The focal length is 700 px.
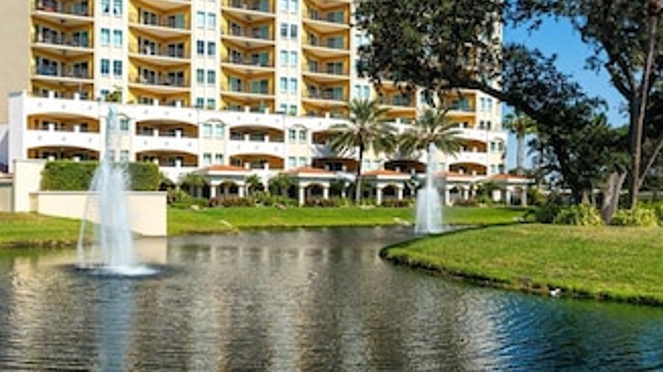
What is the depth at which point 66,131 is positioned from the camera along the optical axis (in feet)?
213

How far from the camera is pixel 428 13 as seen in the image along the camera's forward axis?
33229 millimetres

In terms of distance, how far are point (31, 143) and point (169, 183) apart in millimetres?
14864

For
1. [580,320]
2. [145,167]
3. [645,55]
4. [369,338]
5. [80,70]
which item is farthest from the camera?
[80,70]

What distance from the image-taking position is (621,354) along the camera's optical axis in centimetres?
1530

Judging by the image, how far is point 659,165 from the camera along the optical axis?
8238cm

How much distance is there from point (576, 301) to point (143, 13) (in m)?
64.6

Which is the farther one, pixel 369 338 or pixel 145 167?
pixel 145 167

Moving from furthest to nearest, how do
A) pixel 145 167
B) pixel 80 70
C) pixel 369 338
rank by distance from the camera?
1. pixel 80 70
2. pixel 145 167
3. pixel 369 338

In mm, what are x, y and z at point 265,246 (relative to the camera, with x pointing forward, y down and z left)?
(38898, 3336, 3721)

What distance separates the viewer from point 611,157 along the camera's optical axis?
1262 inches

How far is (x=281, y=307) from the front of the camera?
1870 cm

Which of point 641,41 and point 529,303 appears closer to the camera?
point 529,303

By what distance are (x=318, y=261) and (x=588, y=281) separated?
11.6 m

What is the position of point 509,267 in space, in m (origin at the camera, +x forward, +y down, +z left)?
(26.04, 2.75, -5.96)

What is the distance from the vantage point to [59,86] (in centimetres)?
6941

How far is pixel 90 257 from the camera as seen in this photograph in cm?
3001

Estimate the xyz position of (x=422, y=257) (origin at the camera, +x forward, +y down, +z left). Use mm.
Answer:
(30006, 2846, -3513)

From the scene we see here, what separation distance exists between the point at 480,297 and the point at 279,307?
6489 mm

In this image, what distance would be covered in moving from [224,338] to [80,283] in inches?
346

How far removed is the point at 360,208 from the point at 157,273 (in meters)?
50.2

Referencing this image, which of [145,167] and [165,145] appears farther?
[165,145]

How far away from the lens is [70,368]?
1174 centimetres
